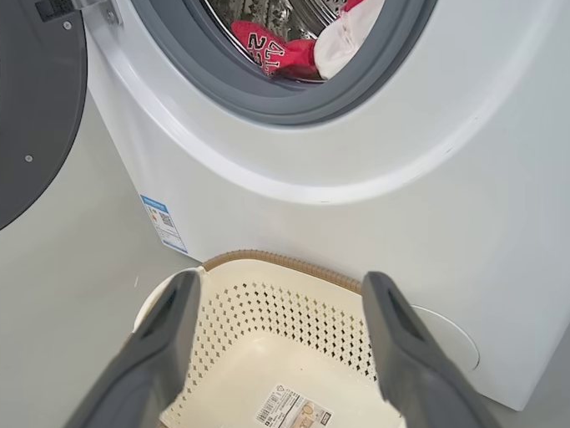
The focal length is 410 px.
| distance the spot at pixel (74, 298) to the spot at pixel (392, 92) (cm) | 61 |
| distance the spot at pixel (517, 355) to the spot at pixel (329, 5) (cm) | 49 |
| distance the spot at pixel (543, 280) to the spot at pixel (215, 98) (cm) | 33 |
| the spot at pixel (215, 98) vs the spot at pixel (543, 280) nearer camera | spot at pixel (543, 280) |
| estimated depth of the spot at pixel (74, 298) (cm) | 66 |
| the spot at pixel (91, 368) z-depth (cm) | 55 |
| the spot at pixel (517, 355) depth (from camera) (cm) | 36 |
